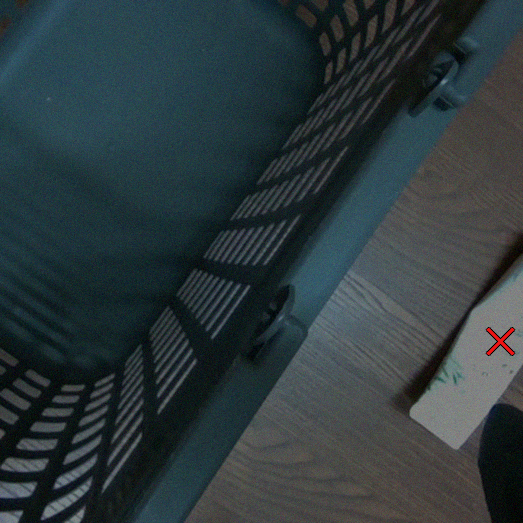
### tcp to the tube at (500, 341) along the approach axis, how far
28.1 cm

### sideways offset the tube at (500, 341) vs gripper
Right by 24.9 cm

